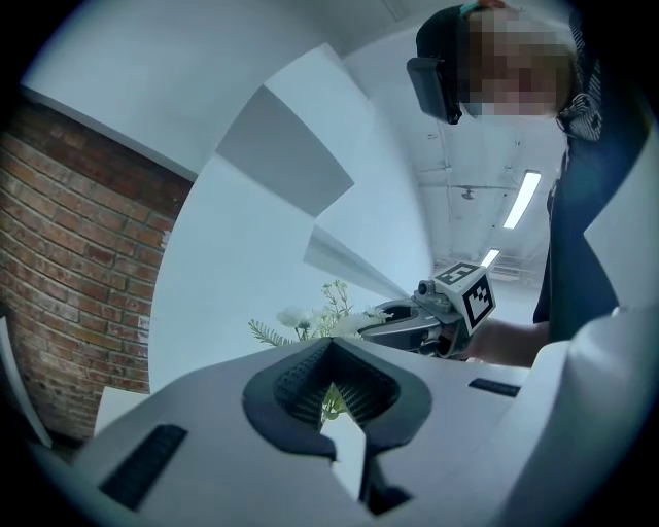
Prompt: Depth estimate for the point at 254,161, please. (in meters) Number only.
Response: 0.34

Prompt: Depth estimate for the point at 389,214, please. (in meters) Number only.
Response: 1.11

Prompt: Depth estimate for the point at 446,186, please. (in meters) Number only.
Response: 1.65

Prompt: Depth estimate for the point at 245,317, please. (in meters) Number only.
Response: 0.42

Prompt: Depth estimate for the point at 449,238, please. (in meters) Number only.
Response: 2.73

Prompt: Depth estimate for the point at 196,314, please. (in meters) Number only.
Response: 0.32

